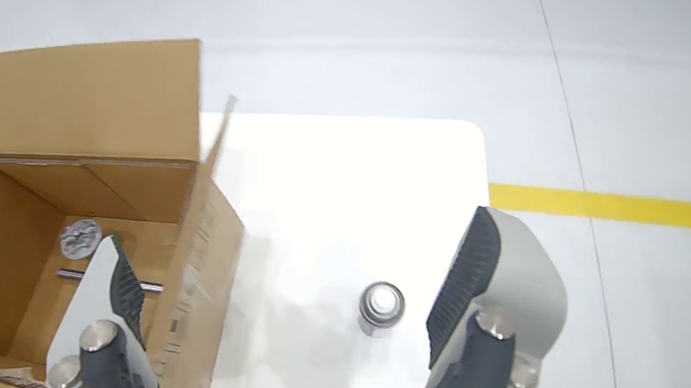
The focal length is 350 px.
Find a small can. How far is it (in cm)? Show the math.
Pixel: (382, 307)
Edge pixels: (359, 309), (404, 309)
Span in the image = 404 − 359 = 45 px
True span ≈ 4.2 cm
Distance = focal length × true span / span in the image = 350 × 4.2 / 45 = 32.7 cm
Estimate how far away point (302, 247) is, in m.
0.463
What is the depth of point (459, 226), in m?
0.442
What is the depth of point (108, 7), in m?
1.899
